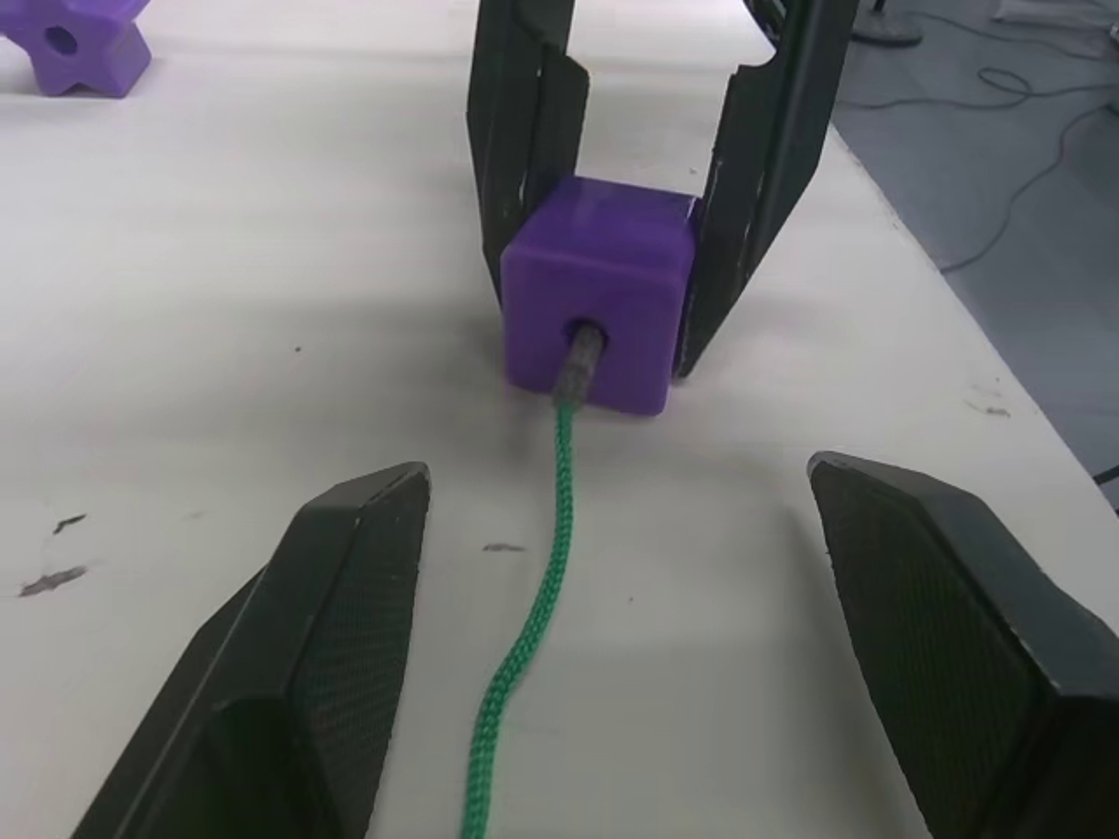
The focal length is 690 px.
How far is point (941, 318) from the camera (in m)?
0.150
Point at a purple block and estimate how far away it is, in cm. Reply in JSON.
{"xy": [604, 252], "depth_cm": 10.6}
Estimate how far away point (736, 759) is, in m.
0.085
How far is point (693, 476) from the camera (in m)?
0.115
